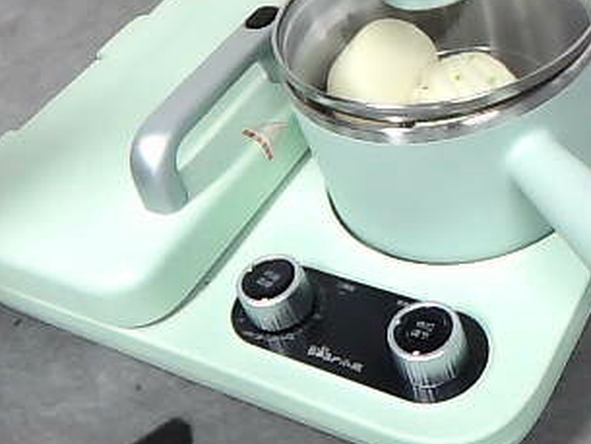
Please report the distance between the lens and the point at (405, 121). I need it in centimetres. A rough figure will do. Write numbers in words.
Thirty-six centimetres.
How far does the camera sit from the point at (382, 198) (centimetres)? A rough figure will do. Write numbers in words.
Forty centimetres.
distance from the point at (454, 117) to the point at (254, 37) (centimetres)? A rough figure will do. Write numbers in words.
Sixteen centimetres.
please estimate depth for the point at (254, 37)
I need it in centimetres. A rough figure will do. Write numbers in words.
Forty-eight centimetres.
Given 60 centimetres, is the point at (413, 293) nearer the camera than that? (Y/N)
Y.
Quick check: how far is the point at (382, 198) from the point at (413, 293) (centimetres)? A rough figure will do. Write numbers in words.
Five centimetres.
